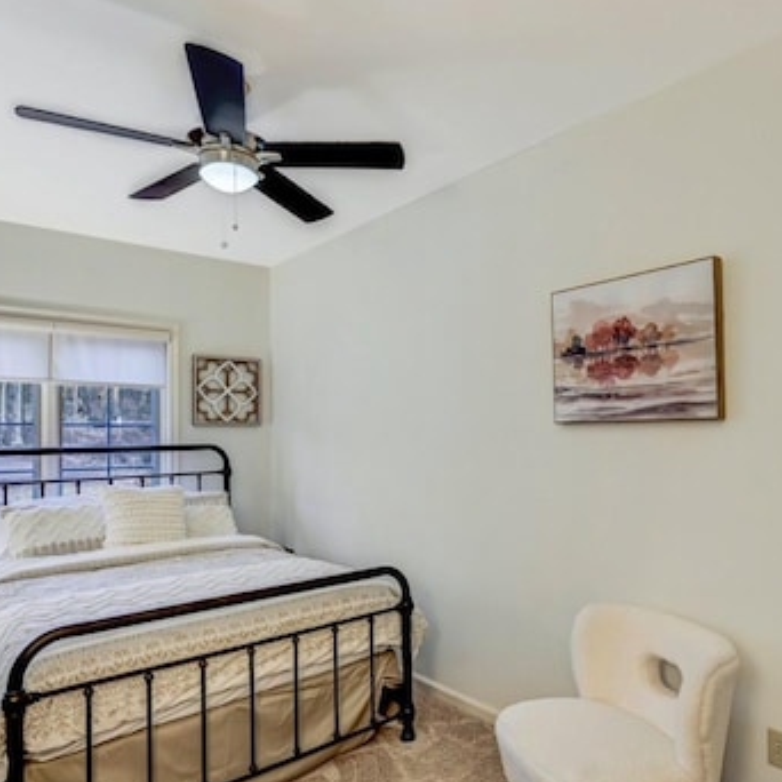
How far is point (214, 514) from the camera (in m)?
3.95
